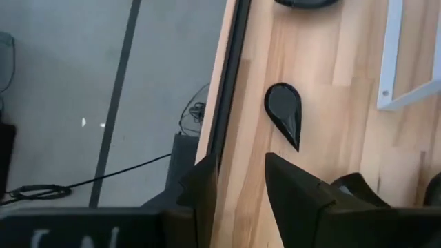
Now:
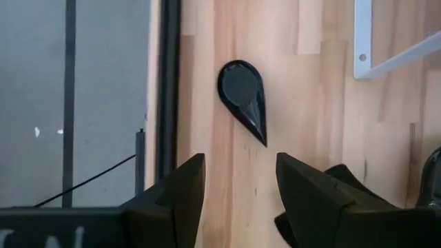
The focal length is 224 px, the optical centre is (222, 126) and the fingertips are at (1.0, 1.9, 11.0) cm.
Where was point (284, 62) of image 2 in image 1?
[320, 89]
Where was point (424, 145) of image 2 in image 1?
[432, 169]
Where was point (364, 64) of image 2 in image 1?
[386, 98]
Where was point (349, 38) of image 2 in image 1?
[376, 78]
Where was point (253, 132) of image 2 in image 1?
[290, 140]
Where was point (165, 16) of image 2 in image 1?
[231, 41]
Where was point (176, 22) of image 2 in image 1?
[239, 48]
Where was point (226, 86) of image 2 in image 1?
[271, 102]
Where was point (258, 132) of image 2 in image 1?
[293, 141]
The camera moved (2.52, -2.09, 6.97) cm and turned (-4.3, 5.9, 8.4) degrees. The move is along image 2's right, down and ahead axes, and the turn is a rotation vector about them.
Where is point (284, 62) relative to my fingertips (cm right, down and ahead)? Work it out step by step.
Match in image 1: (320, 89)
Lens distortion: small
Without the rotation = (320, 89) rotated by (4.3, -5.9, -8.4) degrees = (288, 61)
Parallax in x = 288 − 284 = 4 px, too small to triangulate
Depth by eye ≈ 23.6 cm
Right of the camera = (x − centre x) × depth ÷ focal length = (284 − 222) × 23.6 ÷ 224 = 6.5 cm
Down from the camera = (y − centre y) × depth ÷ focal length = (62 − 126) × 23.6 ÷ 224 = -6.7 cm
From the fingertips = (right, down, depth) − fingertips = (6.5, -6.7, 23.6) − (1.0, 1.9, 11.0) = (5.5, -8.6, 12.6) cm
Between the fingers? no
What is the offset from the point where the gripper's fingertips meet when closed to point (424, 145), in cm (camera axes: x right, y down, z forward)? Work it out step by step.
Match in image 1: (432, 169)
Lens distortion: small
Without the rotation = (432, 169) rotated by (4.3, -5.9, -8.4) degrees = (394, 122)
Parallax in x = 394 − 424 = -30 px
Pixels from centre = 394 − 222 = 172 px
Depth = (focal length × move right − pixels from centre × move ahead) ÷ parallax = (224 × 2.52 − 172 × 6.97) ÷ (-30) = (564.48 − 1198.84) ÷ (-30) = -634.36 ÷ (-30) = 21.1 cm
Right of the camera ≈ 19.3 cm
Down from the camera ≈ 1.8 cm
From the fingertips = (right, down, depth) − fingertips = (19.3, 1.8, 21.1) − (1.0, 1.9, 11.0) = (18.3, -0.1, 10.1) cm
Between the fingers? no
